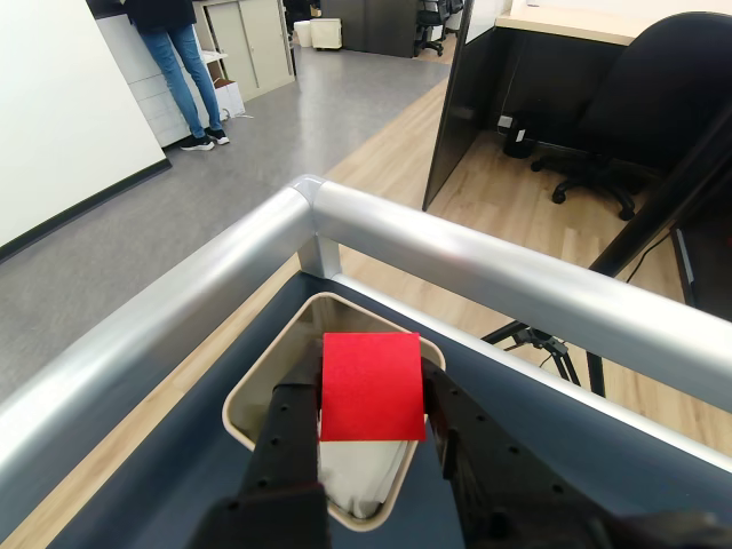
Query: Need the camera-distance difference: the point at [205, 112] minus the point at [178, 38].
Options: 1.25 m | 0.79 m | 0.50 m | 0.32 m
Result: 0.32 m
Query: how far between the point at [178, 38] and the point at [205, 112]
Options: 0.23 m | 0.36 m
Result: 0.36 m
